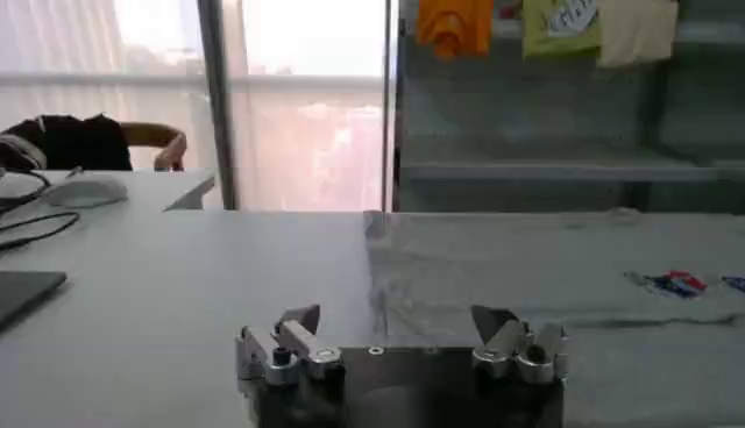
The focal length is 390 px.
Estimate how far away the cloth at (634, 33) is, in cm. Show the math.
Actual span ≈ 18.6 cm
Opposite edges: (601, 33), (674, 33)
Span in pixels = 674 - 601 = 73 px
Depth = focal length * actual span / span in pixels = 390 * 18.6 / 73 = 99.4 cm
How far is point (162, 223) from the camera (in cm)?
49.0
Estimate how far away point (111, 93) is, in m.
1.600
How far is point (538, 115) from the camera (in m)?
1.369
